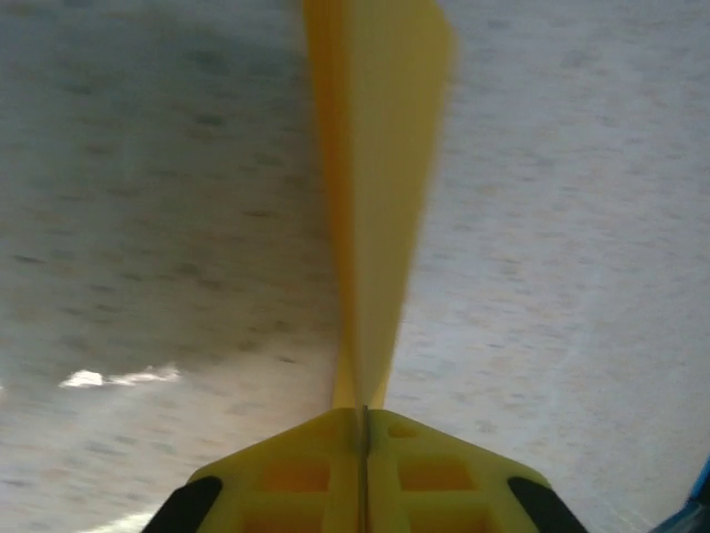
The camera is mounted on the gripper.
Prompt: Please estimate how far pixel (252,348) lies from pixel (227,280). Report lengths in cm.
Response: Roughly 2.0 centimeters in a straight line.

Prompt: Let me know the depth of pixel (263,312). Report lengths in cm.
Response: Approximately 10.9 centimeters.

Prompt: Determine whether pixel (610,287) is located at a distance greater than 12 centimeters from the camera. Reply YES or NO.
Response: YES.

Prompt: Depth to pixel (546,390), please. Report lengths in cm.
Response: About 20.1 centimeters.

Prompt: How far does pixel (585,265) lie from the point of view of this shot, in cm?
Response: The depth is 18.1 centimeters.

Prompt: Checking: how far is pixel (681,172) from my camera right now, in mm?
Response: About 197 millimeters.

